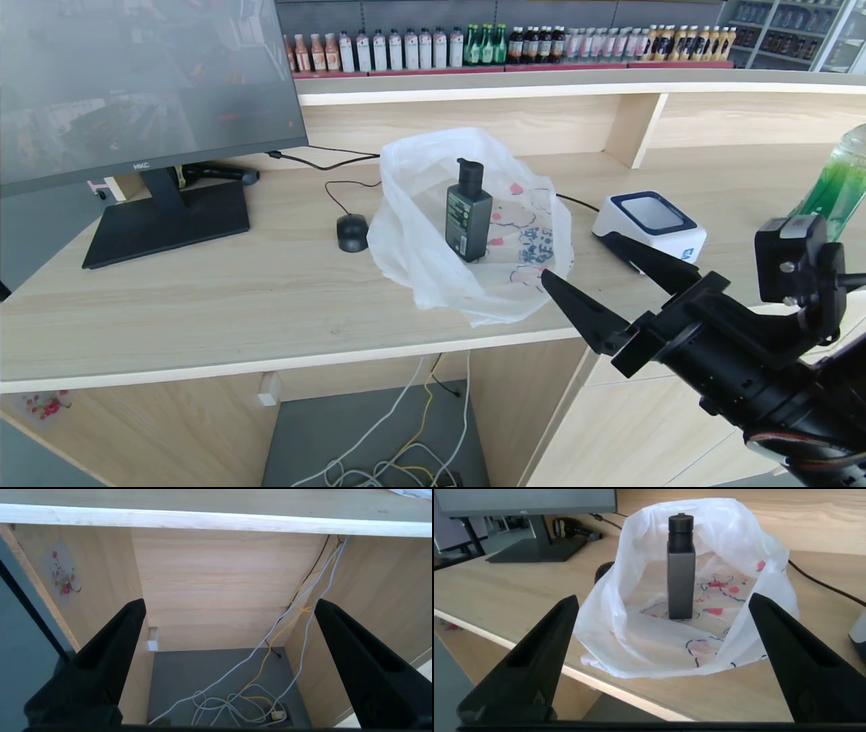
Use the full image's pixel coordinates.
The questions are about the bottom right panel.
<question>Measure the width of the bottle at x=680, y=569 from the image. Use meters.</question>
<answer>About 0.034 m</answer>
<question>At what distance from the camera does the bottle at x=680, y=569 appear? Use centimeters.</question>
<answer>About 28.0 cm</answer>
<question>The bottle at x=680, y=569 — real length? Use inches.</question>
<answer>About 5.6 in</answer>
